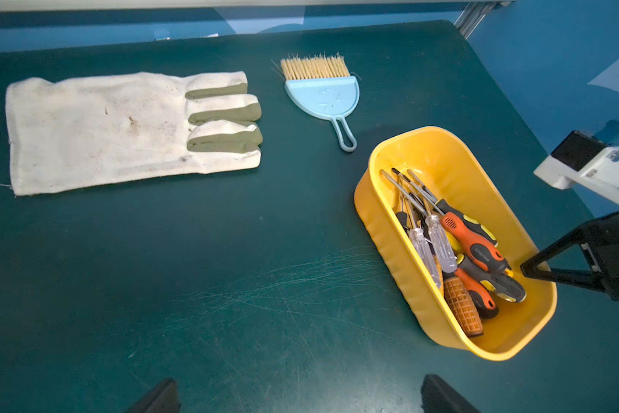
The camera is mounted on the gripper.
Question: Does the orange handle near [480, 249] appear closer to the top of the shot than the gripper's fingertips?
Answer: Yes.

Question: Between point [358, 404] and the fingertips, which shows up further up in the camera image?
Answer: The fingertips.

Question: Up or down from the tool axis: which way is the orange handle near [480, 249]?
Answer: Down.

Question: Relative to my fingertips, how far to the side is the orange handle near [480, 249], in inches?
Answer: Right by 8.3 inches.

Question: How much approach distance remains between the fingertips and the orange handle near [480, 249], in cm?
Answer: Roughly 18.8 centimeters.

